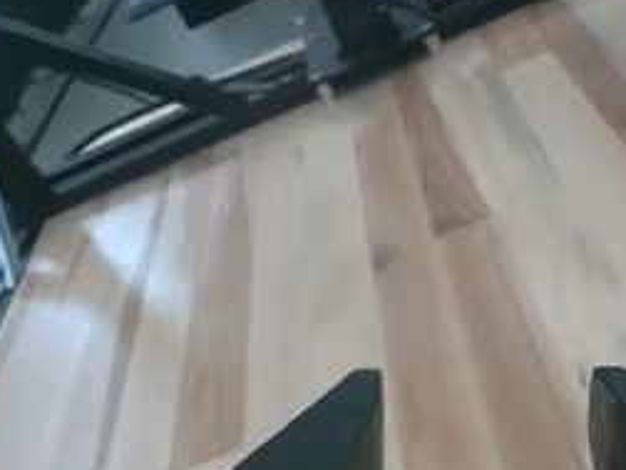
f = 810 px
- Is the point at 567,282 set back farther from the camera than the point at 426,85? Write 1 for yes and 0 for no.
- 0
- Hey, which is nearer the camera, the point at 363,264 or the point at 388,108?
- the point at 363,264
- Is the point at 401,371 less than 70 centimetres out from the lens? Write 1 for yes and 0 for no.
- 1
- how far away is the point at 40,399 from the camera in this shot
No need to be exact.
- 57 centimetres
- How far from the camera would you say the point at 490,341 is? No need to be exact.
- 41 centimetres
